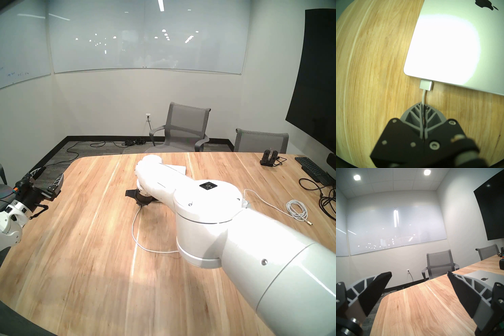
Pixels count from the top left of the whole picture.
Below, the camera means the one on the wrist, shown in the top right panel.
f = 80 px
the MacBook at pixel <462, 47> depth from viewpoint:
9.9 cm
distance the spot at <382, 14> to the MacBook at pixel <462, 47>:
20.2 cm
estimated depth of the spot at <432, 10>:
11.7 cm
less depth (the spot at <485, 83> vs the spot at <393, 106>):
the spot at <485, 83>
